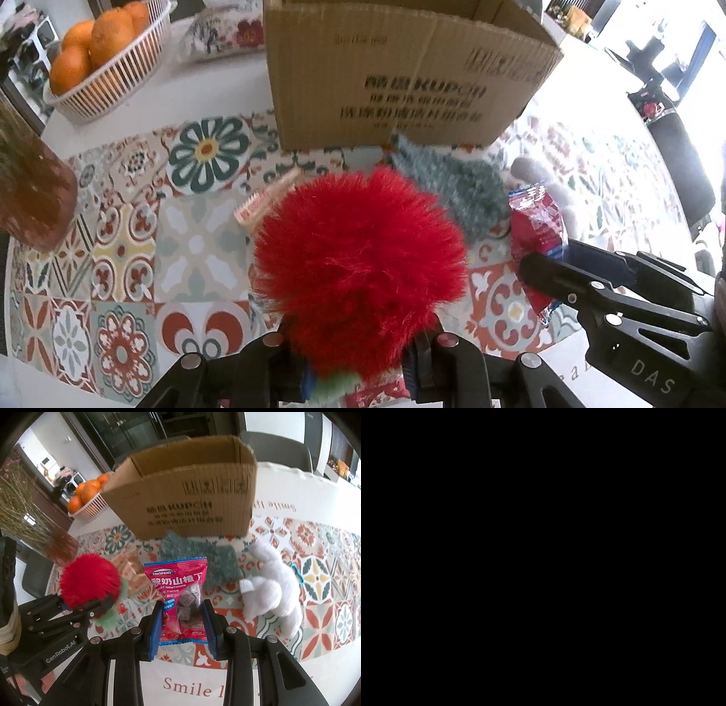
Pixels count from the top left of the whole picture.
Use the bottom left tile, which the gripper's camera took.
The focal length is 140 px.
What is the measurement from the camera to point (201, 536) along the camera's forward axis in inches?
10.33

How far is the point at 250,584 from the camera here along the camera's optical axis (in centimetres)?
16.0

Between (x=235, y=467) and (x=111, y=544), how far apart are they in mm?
331

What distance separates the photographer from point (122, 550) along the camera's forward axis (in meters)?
0.31

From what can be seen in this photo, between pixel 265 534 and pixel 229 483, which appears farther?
pixel 265 534

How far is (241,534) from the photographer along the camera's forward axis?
23.4cm

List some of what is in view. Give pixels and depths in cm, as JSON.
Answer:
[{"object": "red hawthorn snack bag", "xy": [181, 593], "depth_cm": 10.6}, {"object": "white plush toy", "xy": [271, 588], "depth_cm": 13.6}, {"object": "open cardboard box", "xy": [185, 502], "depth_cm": 18.1}, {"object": "green knitted glove", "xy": [222, 563], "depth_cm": 20.6}]

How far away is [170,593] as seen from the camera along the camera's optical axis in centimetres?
10.6

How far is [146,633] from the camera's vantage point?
75mm

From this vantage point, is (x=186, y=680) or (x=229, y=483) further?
(x=186, y=680)

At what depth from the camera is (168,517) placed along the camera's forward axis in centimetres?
21.8

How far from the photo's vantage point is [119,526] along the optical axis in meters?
0.35

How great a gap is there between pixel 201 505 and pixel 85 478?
6.242 ft

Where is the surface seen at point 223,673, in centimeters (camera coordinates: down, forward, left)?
(16.2, 16.1, -6.3)

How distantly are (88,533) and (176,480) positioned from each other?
409 mm

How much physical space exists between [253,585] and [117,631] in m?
0.25

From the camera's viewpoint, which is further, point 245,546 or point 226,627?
point 245,546

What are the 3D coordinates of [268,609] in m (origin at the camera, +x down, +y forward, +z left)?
(0.050, 0.139, -0.104)
